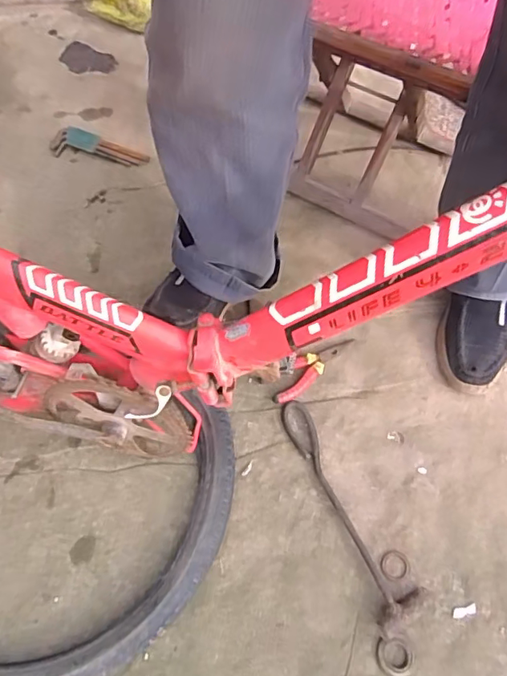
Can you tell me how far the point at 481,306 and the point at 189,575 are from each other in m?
0.526

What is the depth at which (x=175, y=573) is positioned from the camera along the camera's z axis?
59.7cm

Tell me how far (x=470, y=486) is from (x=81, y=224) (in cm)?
70.5

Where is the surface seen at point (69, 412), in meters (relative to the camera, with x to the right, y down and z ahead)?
(-0.214, 0.087, 0.612)

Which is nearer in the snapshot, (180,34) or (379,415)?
(180,34)

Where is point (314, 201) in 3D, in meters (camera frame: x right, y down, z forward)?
(0.104, -0.231, 0.877)

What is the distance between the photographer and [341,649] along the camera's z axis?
589 mm

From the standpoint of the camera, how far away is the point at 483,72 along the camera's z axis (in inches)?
20.90

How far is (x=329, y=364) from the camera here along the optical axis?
0.756m

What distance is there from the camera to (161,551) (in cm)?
63.7

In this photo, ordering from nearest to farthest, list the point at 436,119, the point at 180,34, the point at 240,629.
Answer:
the point at 180,34
the point at 240,629
the point at 436,119

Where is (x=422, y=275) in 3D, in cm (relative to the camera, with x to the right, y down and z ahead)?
(13.1, -4.9, 40.1)

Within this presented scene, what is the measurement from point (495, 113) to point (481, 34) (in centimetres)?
21.5

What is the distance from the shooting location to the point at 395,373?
750 mm

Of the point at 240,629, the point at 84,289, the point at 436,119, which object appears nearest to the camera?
the point at 84,289

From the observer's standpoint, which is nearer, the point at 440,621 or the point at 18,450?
the point at 440,621

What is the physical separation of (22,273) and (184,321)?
0.232 m

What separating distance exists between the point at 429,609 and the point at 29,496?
51.0 centimetres

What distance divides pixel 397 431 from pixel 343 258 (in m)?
0.294

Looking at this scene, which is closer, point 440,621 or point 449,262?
point 449,262

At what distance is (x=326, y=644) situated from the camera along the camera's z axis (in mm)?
592

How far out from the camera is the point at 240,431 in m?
0.711

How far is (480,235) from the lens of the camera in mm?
368
